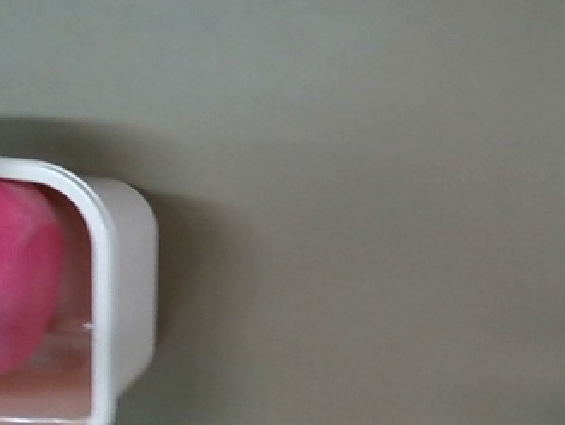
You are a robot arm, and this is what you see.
Query: Not the pixel distance, the real one: how far is the point at 156,62 from the point at 160,316?
Result: Roughly 23.4 cm.
Query: Please give distance of the point at 118,209 from the point at 442,268.
Result: ~27.5 cm
Query: Looking at this photo, what's the depth of the point at 11,65?
Result: Maybe 66.1 cm.
Query: depth of the point at 456,146
Result: I'd estimate 56.5 cm.
